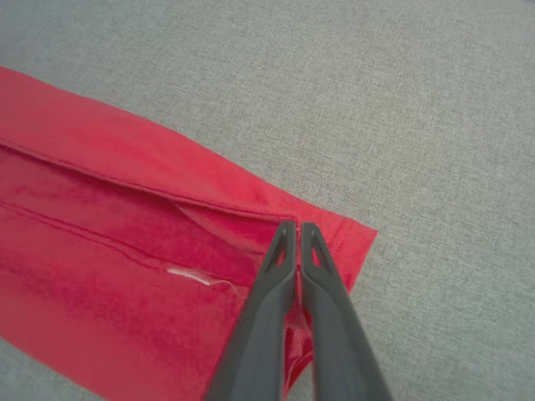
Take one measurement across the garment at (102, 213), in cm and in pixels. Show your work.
True span ≈ 15.4 cm
Endpoints: (32, 356), (149, 121)
Span in pixels = sqrt((149 - 32)^2 + (356 - 121)^2) = 263 px
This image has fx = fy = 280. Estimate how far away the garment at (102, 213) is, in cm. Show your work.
Distance from the camera = focal length * true span / span in pixels = 280 * 15.4 / 263 = 16.4 cm
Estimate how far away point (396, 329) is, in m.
0.152
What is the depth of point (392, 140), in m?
0.187
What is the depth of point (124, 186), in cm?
17.4
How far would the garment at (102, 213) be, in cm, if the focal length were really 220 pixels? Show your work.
Distance from the camera = focal length * true span / span in pixels = 220 * 15.4 / 263 = 12.9 cm
